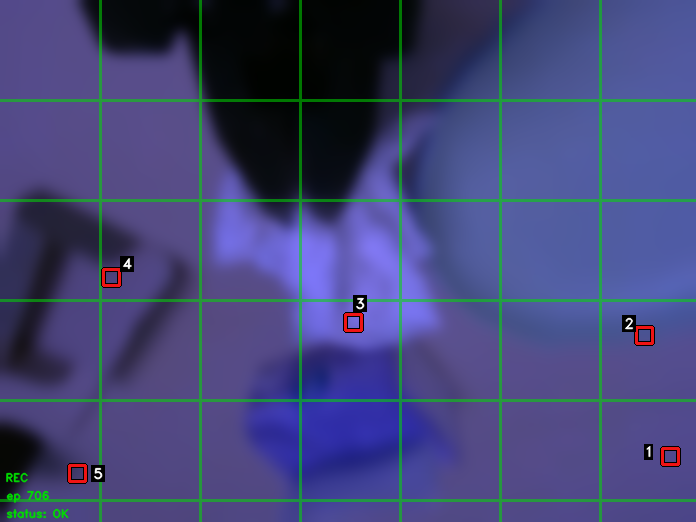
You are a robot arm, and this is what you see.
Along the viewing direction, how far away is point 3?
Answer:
5.8 inches
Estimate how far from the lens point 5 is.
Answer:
17.4 inches
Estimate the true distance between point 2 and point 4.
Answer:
12.3 inches
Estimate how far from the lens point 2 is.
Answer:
9.3 inches
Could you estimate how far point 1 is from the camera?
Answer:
14.8 inches
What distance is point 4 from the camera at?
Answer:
10.3 inches
